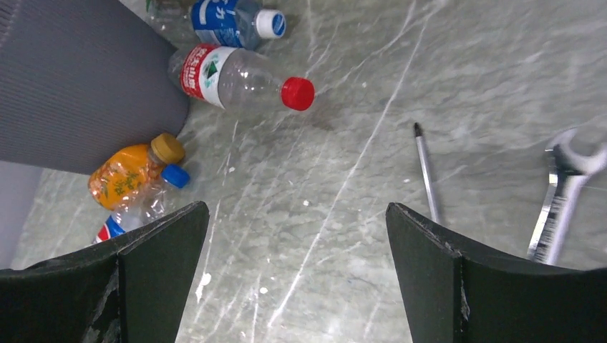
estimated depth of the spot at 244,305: 30.9 cm
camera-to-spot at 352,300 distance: 25.9 cm
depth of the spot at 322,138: 31.7 cm
